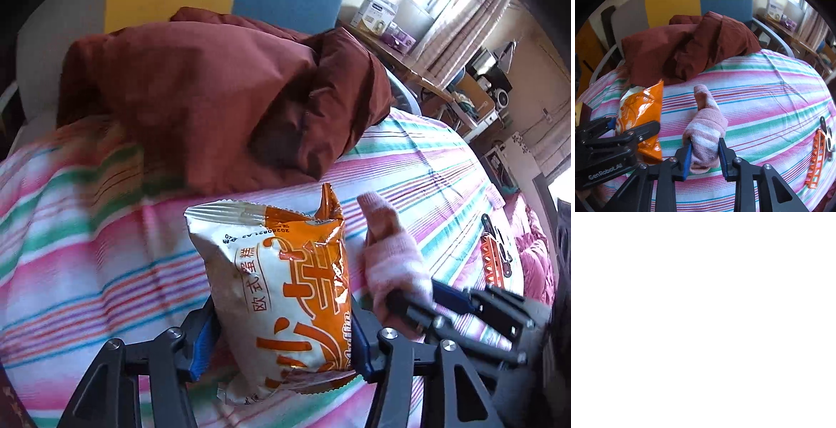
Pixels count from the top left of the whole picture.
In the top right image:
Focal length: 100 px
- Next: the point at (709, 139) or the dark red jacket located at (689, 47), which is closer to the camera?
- The point at (709, 139)
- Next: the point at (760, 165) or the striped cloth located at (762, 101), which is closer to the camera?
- The point at (760, 165)
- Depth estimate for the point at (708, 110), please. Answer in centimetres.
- 12.5 centimetres
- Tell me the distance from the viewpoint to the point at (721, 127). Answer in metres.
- 0.119 metres
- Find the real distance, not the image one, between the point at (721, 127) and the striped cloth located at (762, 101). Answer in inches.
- 3.8 inches
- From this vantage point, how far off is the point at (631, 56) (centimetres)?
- 14.3 centimetres
